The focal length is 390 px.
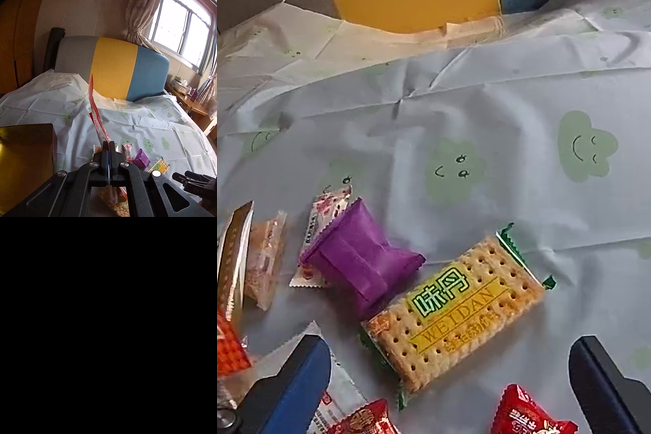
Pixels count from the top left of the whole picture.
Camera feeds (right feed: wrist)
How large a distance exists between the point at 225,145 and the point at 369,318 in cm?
26.8

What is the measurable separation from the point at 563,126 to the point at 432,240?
13.3 centimetres

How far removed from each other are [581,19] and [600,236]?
0.511m

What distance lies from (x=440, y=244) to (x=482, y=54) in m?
0.212

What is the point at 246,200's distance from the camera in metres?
0.326

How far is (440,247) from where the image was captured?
0.247 m

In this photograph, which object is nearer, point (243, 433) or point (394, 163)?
point (243, 433)

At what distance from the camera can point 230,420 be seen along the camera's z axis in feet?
0.224

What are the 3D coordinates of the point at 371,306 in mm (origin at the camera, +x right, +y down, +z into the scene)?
(-38, 54, 229)

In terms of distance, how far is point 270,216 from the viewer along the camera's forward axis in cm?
30.5

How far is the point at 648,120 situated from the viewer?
0.261 metres

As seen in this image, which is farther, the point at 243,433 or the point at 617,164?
the point at 617,164

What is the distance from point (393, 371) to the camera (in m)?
0.206

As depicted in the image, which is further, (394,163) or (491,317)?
(394,163)

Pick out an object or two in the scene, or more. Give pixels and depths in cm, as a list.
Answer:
- purple packet (362, 262): 22.5 cm
- small red candy (529, 428): 15.6 cm
- cracker pack (457, 313): 19.9 cm

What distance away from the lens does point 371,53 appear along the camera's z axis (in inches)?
27.92

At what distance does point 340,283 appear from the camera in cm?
22.7

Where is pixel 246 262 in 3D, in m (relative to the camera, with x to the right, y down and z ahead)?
(-0.132, 0.031, 0.251)
